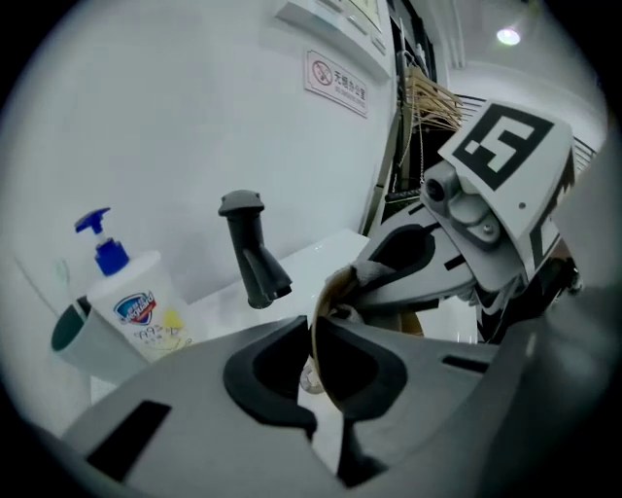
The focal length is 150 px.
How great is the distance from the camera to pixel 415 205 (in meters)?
0.117

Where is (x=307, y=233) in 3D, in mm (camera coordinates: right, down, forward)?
(-4, -32, 382)

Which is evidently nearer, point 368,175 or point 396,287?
point 396,287

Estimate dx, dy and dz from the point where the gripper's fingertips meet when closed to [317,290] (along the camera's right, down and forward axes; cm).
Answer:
(0.8, 3.1, 16.3)

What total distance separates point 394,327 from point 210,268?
29.5 centimetres

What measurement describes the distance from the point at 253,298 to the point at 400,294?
20.1cm

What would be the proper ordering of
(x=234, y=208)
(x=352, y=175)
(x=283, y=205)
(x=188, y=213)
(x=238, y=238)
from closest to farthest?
(x=234, y=208) → (x=238, y=238) → (x=188, y=213) → (x=283, y=205) → (x=352, y=175)

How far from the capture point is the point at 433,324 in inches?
8.63

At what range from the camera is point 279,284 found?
0.117 metres

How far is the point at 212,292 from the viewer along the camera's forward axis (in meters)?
0.257

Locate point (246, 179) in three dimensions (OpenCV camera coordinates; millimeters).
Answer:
(-111, -119, 236)

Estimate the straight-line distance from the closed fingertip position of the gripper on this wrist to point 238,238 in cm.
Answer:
12.0

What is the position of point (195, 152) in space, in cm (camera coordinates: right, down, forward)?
(-17.0, -14.1, 16.4)

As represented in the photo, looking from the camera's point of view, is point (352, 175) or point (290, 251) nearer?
point (290, 251)

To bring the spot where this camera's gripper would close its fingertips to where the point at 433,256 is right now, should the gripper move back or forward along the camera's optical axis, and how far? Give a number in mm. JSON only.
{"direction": "back", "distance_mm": 27}

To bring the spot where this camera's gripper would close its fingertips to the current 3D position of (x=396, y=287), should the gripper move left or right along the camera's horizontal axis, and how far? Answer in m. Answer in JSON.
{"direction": "right", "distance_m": 0.055}

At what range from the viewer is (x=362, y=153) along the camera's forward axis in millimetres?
419

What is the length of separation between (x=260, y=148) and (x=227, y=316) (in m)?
0.296

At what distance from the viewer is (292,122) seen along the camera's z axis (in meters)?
0.245

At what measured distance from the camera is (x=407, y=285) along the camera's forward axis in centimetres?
8.8

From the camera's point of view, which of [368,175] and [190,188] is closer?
[190,188]

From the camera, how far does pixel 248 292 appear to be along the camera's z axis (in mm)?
210

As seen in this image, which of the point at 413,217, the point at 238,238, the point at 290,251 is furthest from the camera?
the point at 290,251

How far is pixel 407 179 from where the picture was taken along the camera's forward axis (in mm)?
483

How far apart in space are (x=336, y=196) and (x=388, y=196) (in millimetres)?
251

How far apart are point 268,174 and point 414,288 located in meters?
0.284

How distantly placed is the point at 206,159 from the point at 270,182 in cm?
12.3
